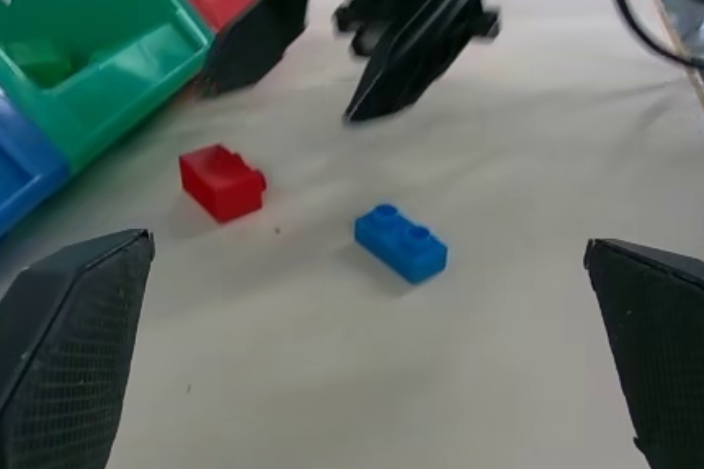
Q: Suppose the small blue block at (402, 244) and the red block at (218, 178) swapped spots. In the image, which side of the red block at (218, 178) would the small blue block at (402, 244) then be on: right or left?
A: left
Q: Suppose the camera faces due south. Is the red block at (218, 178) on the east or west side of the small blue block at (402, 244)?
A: east
